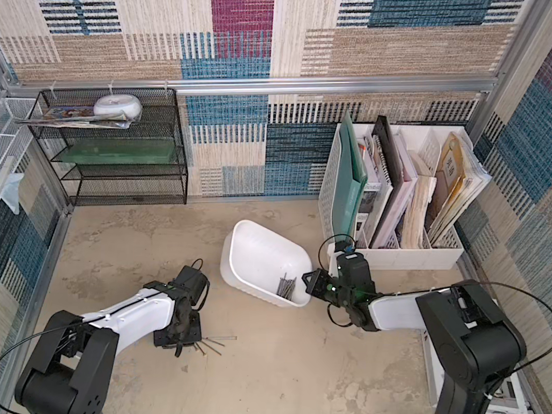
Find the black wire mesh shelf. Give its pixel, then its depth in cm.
(105, 147), 108.9 cm
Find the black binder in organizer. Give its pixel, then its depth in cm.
(382, 132), 94.3 cm
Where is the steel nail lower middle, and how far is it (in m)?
(235, 374), 0.894 m
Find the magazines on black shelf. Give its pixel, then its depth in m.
(119, 113), 0.807 m
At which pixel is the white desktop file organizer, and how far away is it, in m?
(393, 197), 0.869 m
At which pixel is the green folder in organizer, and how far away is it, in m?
(350, 176), 0.840 m
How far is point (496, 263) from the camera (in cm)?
101.5
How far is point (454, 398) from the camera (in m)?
0.58
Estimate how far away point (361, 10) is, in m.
0.84
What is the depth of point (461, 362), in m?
0.51
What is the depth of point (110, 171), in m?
1.18
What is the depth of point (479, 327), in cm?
54.1
